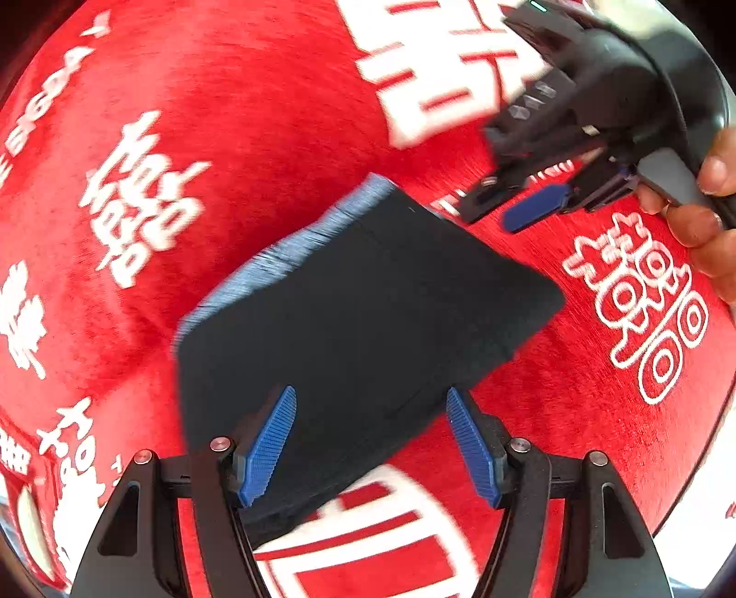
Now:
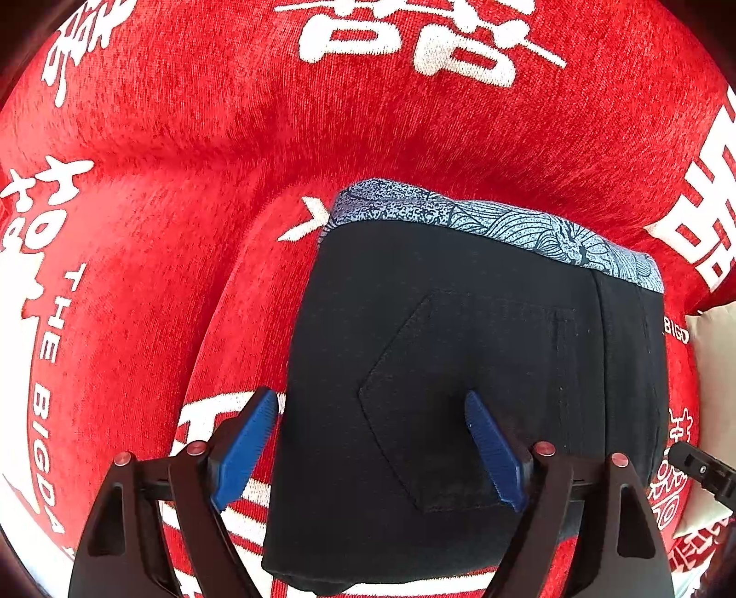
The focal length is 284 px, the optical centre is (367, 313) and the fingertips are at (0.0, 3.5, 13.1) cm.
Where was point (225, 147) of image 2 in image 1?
[142, 347]
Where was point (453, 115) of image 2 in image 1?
[203, 247]
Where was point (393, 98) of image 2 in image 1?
[174, 268]
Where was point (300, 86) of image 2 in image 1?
[138, 298]
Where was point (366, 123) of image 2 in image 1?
[178, 288]
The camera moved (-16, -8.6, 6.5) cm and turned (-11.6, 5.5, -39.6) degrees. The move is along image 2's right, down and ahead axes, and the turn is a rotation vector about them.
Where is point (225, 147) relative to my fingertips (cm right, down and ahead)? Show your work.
In image 1: (142, 347)
Lens distortion: too large to triangulate
Depth by eye ≈ 19.6 cm
Right of the camera ≈ -12.6 cm
Down from the camera ≈ -14.6 cm
Offset = (right, down, depth) - fingertips = (-12.6, -14.6, 19.6) - (0.0, 3.5, 13.1) = (-12.6, -18.1, 6.5) cm
Between the fingers? no
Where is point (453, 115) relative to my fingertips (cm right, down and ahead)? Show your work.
In image 1: (203, 247)
Lens distortion: too large to triangulate
Depth by eye ≈ 15.6 cm
Right of the camera ≈ 6.0 cm
Down from the camera ≈ -13.9 cm
Offset = (right, down, depth) - fingertips = (6.0, -13.9, 15.6) - (0.0, 3.5, 13.1) = (6.0, -17.4, 2.5) cm
Between the fingers? no
